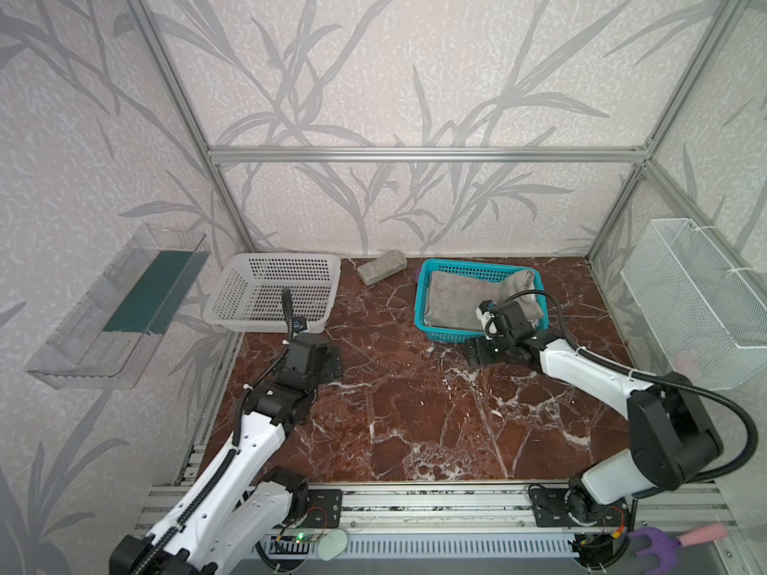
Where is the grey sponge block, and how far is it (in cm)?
(393, 262), 119.5 cm
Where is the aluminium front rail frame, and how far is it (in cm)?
(485, 527), 74.5 cm
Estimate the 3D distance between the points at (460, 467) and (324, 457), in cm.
32.0
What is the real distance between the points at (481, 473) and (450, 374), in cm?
25.0
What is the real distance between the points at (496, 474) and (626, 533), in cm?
26.9
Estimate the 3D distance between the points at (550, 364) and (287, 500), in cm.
52.6
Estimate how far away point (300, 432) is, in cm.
86.3
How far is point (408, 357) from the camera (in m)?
1.002
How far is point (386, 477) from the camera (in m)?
0.802
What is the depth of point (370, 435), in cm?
86.2
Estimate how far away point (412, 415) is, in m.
0.891
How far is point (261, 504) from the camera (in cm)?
58.8
